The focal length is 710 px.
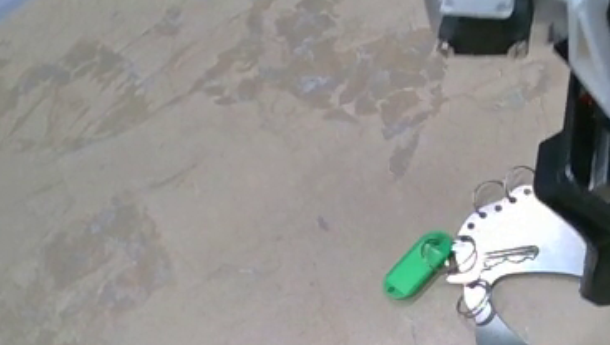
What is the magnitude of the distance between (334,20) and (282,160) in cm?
11.6

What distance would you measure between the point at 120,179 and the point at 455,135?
8.80 inches

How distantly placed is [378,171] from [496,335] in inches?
5.04

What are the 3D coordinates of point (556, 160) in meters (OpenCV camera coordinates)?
(0.077, -0.004, 0.213)

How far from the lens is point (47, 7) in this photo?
1.992 ft

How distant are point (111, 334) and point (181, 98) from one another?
0.565ft

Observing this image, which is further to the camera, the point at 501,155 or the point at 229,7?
the point at 229,7

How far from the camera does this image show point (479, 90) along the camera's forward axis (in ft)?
1.490

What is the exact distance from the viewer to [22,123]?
1.795 feet

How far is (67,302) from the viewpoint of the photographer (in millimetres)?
456

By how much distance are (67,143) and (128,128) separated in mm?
46

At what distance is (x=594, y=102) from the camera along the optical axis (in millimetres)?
205

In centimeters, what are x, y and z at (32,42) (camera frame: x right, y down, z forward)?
(-20.7, -9.8, 59.0)

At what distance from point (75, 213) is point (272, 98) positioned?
0.495ft

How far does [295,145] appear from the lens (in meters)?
0.471

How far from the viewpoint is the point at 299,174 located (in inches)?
18.01

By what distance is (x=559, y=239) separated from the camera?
0.385 metres

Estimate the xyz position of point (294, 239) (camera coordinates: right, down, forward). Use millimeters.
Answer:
(-6, 41, 434)

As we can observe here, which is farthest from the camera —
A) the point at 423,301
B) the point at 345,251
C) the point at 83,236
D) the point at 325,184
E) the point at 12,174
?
the point at 12,174

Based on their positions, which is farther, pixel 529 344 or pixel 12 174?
pixel 12 174

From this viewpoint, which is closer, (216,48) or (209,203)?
(209,203)

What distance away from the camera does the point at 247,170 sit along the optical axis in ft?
1.544

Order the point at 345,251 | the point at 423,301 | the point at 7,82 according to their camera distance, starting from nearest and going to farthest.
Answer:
the point at 423,301, the point at 345,251, the point at 7,82
